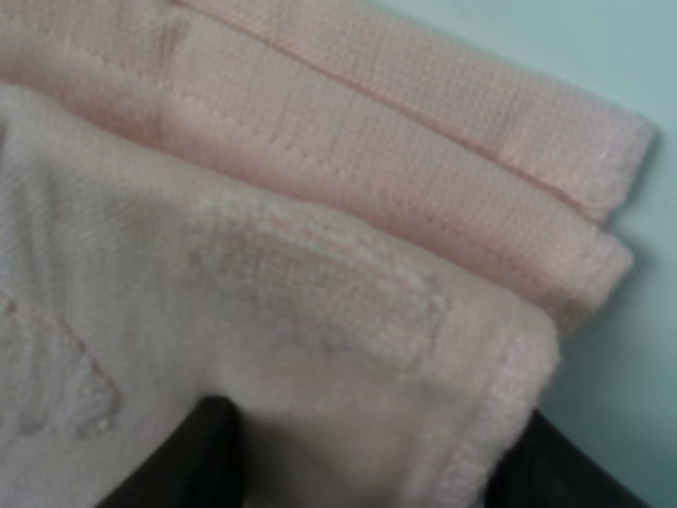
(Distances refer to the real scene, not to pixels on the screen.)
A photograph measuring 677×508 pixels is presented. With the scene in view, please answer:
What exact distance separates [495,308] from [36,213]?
0.069 meters

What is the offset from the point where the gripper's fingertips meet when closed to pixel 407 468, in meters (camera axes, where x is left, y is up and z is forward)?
(-0.008, -0.003, -0.021)

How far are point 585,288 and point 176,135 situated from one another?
0.226ft

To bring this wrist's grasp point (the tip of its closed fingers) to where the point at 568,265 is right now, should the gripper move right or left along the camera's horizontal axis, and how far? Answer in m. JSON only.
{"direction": "right", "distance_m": 0.033}

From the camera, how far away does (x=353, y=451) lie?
101 millimetres

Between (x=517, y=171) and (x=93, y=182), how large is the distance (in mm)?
64

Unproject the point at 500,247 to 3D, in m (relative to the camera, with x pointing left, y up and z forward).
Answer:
(-0.025, 0.001, 0.102)

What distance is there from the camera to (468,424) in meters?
0.092

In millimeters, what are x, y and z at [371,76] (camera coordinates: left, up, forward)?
(-5, 28, 101)

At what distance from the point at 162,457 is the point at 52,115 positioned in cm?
5.2

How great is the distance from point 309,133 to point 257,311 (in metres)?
0.029

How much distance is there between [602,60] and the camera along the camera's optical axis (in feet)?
0.319

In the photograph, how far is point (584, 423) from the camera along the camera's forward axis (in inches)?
4.63

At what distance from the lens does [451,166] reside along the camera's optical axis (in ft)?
0.329

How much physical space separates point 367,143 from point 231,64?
25 mm

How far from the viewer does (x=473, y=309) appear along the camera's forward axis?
89mm

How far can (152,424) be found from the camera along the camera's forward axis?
0.356ft

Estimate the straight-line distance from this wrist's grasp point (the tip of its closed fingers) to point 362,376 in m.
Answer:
0.028

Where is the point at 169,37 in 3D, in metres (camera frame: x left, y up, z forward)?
(0.027, 0.034, 0.101)

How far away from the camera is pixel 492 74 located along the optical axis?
9.9 centimetres

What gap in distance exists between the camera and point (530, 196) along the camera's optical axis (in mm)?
100
